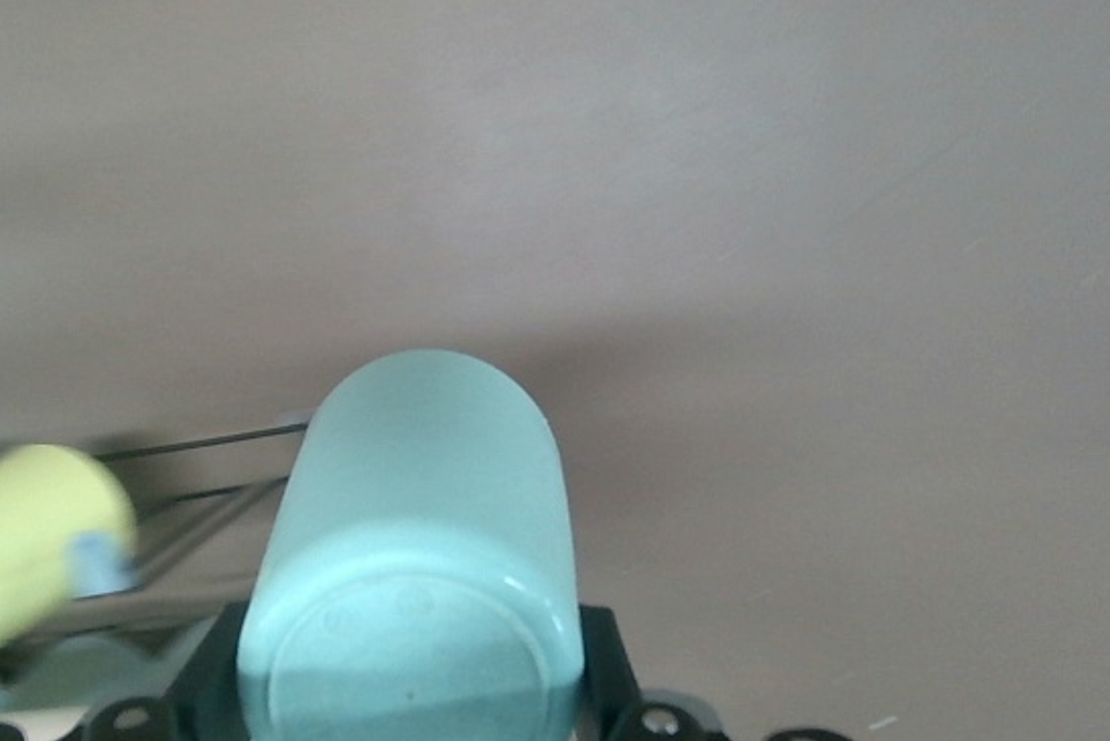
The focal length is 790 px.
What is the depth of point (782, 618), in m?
0.424
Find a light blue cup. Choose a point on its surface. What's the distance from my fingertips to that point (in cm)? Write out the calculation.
Where the fingertips would meet: at (424, 644), depth ~ 16.4 cm
Light blue cup: at (410, 660), depth ~ 12.1 cm
Forward = object depth - fingertip depth = 12.1 - 16.4 = -4.3 cm
Right of the fingertips ~ 0.1 cm
Down from the fingertips ~ -1.3 cm
Total distance = sqrt(forward**2 + right**2 + down**2) = sqrt((-4.3)**2 + 0.1**2 + (-1.3)**2) = 4.5 cm
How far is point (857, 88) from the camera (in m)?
0.376
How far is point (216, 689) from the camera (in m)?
0.126
